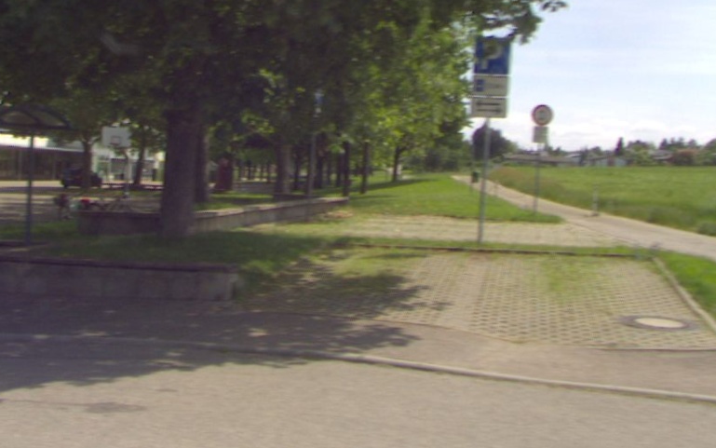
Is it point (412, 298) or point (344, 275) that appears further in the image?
point (344, 275)

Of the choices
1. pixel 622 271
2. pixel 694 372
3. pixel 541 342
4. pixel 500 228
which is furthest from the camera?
pixel 500 228

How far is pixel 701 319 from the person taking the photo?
1053cm

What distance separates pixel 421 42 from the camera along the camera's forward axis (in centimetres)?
1497

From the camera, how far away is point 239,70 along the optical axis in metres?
10.9

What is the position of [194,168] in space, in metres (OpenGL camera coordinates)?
(-2.52, 0.82, -13.82)

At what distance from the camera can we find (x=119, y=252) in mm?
12243

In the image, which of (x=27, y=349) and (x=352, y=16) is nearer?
(x=27, y=349)

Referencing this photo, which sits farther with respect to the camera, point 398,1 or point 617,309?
point 398,1

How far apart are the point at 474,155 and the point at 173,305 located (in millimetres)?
36446

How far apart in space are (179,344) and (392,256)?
652cm

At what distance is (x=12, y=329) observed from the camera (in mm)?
9017

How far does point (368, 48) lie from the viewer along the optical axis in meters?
13.8

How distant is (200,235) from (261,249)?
113cm

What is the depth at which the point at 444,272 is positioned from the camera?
1339cm

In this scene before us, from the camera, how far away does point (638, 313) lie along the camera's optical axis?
11.0 metres

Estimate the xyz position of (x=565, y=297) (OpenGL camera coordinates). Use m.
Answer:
(2.44, -0.85, -11.62)

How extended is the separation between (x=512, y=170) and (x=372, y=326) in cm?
5623

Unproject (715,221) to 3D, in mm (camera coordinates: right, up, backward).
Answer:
(10106, 120, -28436)

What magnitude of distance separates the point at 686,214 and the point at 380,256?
58.7 feet

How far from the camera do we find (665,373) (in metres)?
8.06

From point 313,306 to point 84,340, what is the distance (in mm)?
2971

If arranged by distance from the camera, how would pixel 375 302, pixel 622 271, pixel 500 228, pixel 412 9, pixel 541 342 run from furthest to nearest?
pixel 500 228
pixel 622 271
pixel 412 9
pixel 375 302
pixel 541 342
